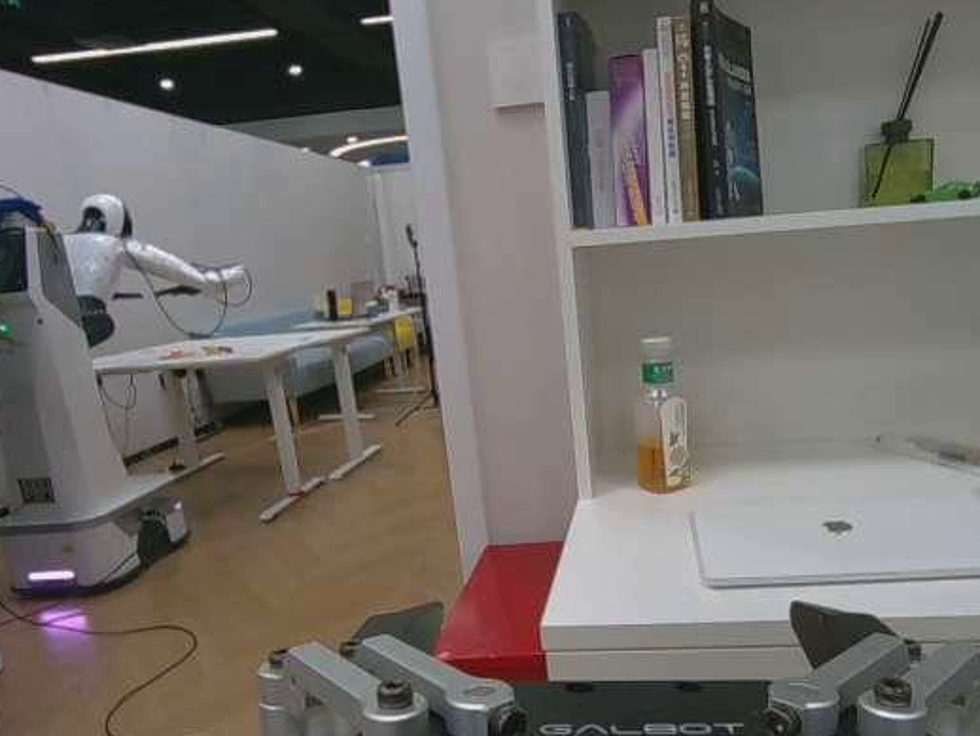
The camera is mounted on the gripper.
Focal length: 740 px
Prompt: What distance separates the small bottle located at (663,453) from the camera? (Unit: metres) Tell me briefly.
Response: The small bottle located at (663,453) lies at roughly 0.948 metres from the camera.

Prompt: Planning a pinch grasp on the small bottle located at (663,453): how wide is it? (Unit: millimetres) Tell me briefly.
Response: The width of the small bottle located at (663,453) is 63 millimetres.

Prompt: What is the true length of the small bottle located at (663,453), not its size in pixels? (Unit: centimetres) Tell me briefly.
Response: The longest visible dimension of the small bottle located at (663,453) is 19.8 centimetres.

